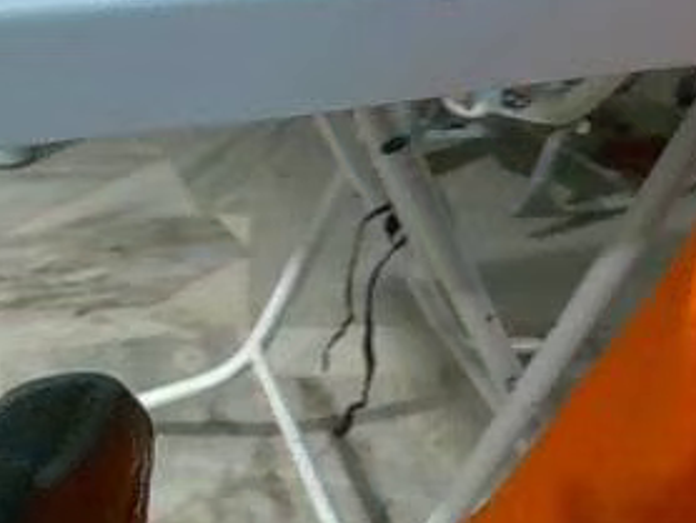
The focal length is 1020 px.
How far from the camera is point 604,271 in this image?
687mm

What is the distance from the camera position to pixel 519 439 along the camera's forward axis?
2.360ft

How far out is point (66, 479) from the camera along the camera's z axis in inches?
3.05

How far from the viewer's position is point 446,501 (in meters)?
0.75

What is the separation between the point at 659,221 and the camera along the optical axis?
0.67 m

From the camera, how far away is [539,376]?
709mm

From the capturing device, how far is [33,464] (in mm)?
77

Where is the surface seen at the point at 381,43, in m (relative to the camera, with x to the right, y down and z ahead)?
(0.011, -0.068, 0.331)

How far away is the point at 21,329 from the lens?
135.5cm

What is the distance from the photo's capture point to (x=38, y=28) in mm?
299
